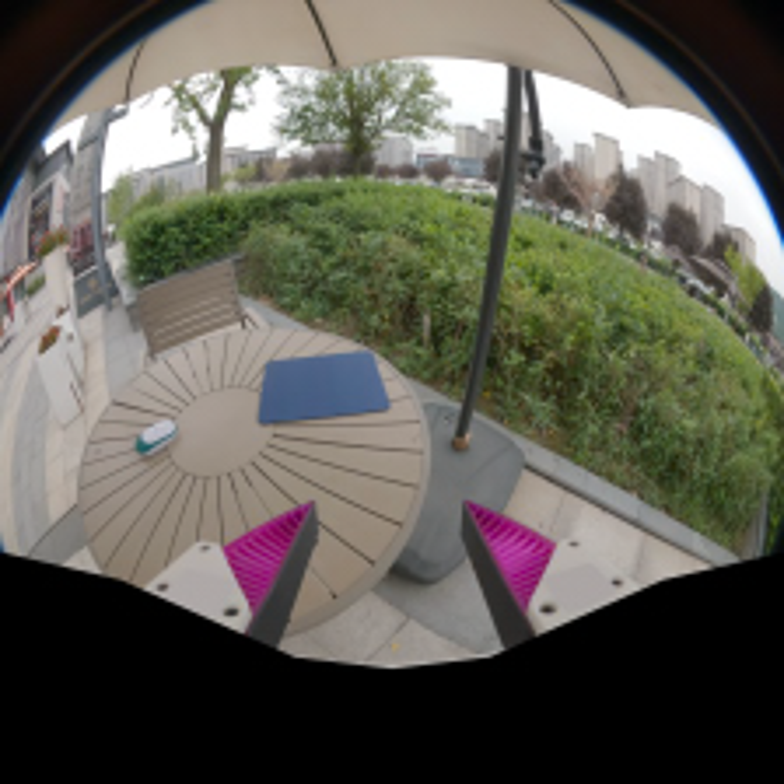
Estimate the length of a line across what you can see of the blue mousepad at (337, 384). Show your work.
Actual size ≈ 24.7 cm
Edge pixels: (261, 393), (379, 380)
Size in pixels = √((379 − 261)² + (393 − 380)²) = 119 px
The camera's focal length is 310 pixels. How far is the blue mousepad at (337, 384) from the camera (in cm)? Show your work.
Depth = focal length × actual size / size in pixels = 310 × 24.7 / 119 = 64.3 cm
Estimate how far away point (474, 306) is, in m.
1.57
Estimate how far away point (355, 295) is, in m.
2.13
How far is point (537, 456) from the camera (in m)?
1.42
